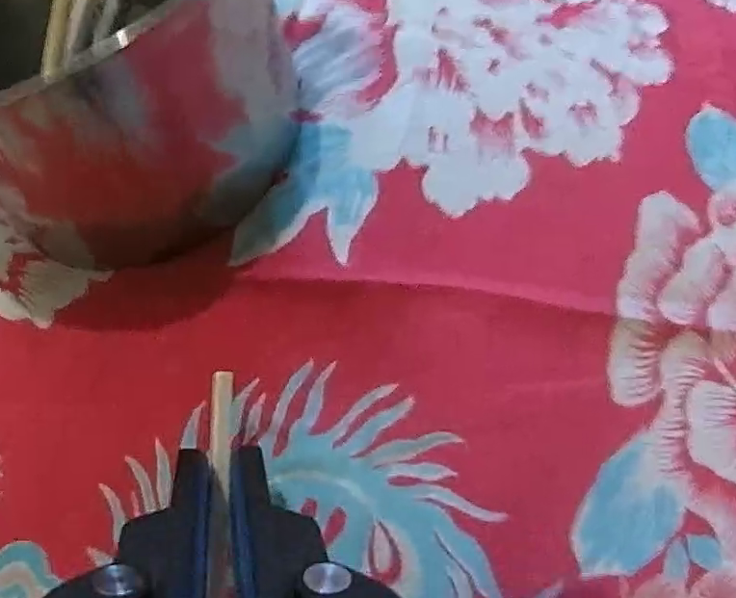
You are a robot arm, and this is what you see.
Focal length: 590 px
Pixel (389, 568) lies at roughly thirteen centimetres from the camera.
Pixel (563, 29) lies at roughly twenty-one centimetres from the camera.
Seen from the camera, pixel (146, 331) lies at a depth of sixteen centimetres.
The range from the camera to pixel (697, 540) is thirteen centimetres.
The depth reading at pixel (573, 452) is fourteen centimetres.
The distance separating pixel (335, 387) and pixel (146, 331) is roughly six centimetres.
